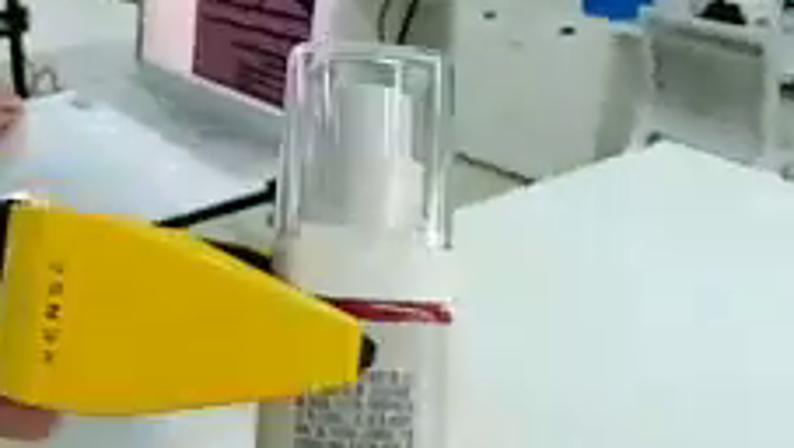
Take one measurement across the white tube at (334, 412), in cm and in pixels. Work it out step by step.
Real span ~ 2.6 cm
Endpoints: (262, 409), (444, 419)
Span in pixels = sqrt((444 - 262)**2 + (419 - 409)**2) = 182 px
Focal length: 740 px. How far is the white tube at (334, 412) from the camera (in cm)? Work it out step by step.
Depth = focal length * real span / span in pixels = 740 * 2.6 / 182 = 10.6 cm
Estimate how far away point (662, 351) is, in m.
0.580
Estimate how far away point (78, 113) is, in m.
0.704
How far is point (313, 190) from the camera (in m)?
0.100
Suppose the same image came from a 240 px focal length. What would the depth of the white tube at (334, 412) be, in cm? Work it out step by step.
Depth = focal length * real span / span in pixels = 240 * 2.6 / 182 = 3.4 cm
